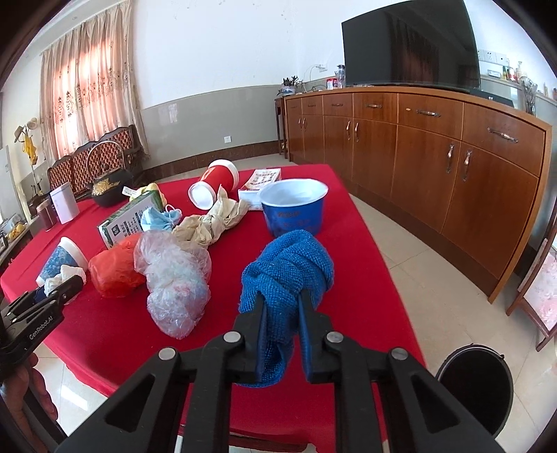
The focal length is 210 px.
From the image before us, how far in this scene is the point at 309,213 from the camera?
0.756 ft

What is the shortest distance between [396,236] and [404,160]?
40.5 centimetres

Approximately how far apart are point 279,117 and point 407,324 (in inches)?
108.87

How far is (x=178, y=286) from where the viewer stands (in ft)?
0.474

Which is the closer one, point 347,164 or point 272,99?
point 347,164

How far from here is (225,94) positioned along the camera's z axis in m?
2.118

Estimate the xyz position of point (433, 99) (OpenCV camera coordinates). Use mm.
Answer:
(662, -613, 596)

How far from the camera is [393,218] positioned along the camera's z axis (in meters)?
1.120

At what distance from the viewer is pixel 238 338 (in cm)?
7.5

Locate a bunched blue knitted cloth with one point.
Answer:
[289,268]

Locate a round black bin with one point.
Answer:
[477, 387]

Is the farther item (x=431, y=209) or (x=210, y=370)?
(x=431, y=209)

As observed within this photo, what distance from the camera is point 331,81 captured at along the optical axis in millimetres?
1559

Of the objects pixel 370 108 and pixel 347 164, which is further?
pixel 347 164

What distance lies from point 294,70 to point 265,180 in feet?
9.270

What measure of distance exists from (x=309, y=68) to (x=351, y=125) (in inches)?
58.69

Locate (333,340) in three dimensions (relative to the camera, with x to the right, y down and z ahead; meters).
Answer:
(0.020, 0.039, 0.074)

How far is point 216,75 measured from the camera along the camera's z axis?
1948 millimetres

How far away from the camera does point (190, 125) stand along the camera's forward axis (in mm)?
2191
